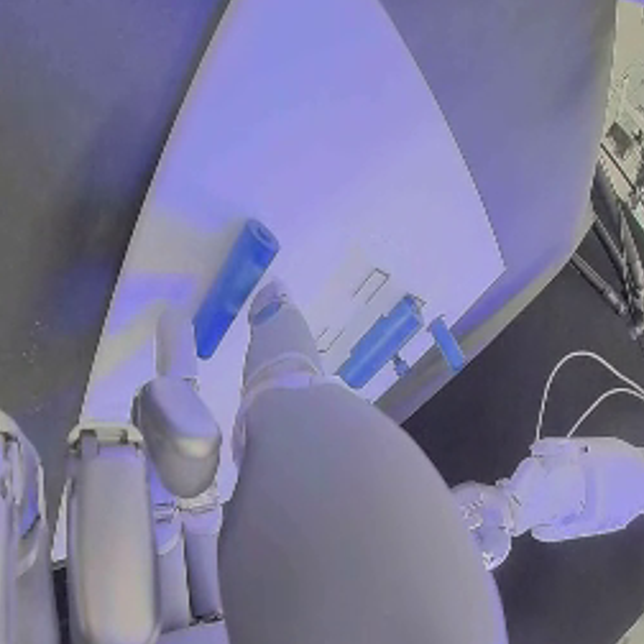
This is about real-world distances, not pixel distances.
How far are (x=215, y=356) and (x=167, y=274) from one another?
5.8 centimetres

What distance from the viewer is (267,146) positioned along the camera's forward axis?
0.355ft

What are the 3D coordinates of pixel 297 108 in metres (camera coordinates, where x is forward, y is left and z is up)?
(0.106, 0.006, 0.055)

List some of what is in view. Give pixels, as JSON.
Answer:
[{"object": "blue cylinder", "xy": [236, 279]}]

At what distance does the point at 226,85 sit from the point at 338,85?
3.9cm

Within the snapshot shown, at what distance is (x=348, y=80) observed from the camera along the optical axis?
0.359 feet

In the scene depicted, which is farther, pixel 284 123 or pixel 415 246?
pixel 415 246

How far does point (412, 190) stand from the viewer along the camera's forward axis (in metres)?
0.172

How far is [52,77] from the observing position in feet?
0.192

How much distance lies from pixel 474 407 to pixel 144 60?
0.786 meters

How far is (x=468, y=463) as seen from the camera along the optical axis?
0.712 meters

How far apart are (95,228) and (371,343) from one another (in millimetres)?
164

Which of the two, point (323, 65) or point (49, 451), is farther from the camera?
point (49, 451)

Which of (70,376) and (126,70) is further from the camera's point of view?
(70,376)

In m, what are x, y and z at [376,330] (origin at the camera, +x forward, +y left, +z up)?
(0.214, -0.034, -0.004)

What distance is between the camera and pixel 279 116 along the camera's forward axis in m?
0.103

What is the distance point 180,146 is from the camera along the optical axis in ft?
0.293

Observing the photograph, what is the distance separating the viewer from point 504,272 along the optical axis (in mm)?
388
